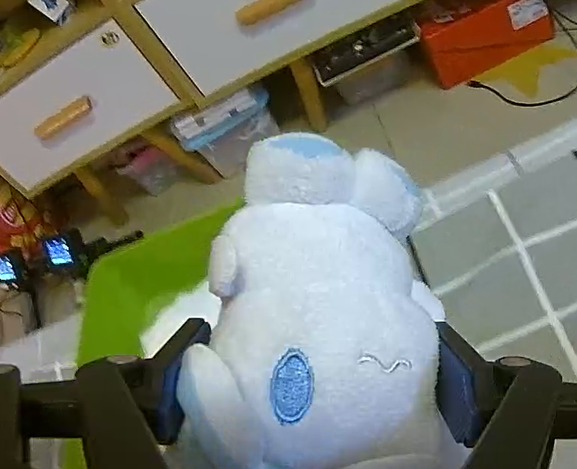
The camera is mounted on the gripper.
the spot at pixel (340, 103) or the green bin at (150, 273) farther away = the spot at pixel (340, 103)
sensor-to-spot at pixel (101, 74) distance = 0.84m
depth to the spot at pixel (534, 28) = 0.85m
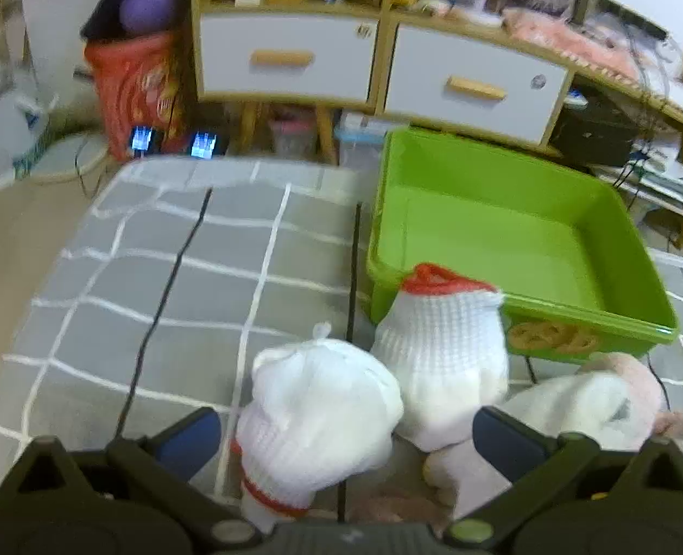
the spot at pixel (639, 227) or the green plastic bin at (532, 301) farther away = the spot at pixel (639, 227)
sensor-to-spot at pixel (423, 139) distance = 0.38m
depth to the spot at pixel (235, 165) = 0.42m
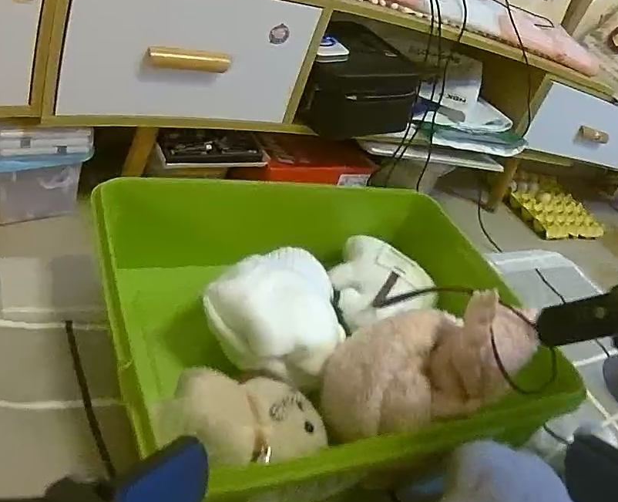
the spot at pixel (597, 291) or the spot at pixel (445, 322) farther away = the spot at pixel (597, 291)
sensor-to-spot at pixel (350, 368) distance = 0.28m
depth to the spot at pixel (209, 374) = 0.25m
